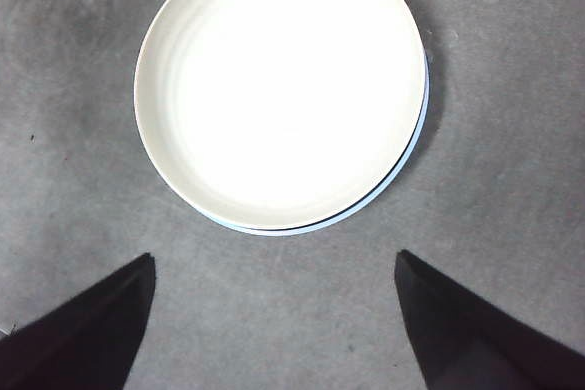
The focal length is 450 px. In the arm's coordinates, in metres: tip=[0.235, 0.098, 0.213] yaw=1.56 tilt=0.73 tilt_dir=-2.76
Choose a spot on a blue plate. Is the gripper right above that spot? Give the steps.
Blue plate: at (417, 134)
Where the gripper would land: (368, 283)
Gap right in the image ≈ 0.039 m
Gap up in the image ≈ 0.092 m
Image right, in the arm's axes = (cos(yaw), sin(yaw)) = (cos(1.56), sin(1.56)) = (0.011, 1.000)
Image up, in the arm's axes = (-sin(yaw), cos(yaw)) = (-1.000, 0.011)
Move = gap right * image right + gap up * image up = 0.039 * (0.011, 1.000) + 0.092 * (-1.000, 0.011) = (-0.092, 0.040) m
New position = tip + move = (0.235, 0.098) + (-0.092, 0.040) = (0.143, 0.138) m
Distance to move = sqrt((-0.092)^2 + 0.040^2) = 0.100 m
Lined up (within 0.02 m)? 0.100 >= 0.02, so no
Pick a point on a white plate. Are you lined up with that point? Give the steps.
White plate: at (282, 85)
Where the gripper would land: (368, 283)
Gap right in the image ≈ -0.055 m
Gap up in the image ≈ 0.144 m
Image right, in the arm's axes = (cos(yaw), sin(yaw)) = (cos(1.56), sin(1.56)) = (0.011, 1.000)
Image up, in the arm's axes = (-sin(yaw), cos(yaw)) = (-1.000, 0.011)
Move = gap right * image right + gap up * image up = -0.055 * (0.011, 1.000) + 0.144 * (-1.000, 0.011) = (-0.145, -0.053) m
New position = tip + move = (0.235, 0.098) + (-0.145, -0.053) = (0.090, 0.045) m
Distance to move = sqrt((-0.145)^2 + (-0.053)^2) = 0.154 m
Lined up (within 0.02 m)? 0.154 >= 0.02, so no
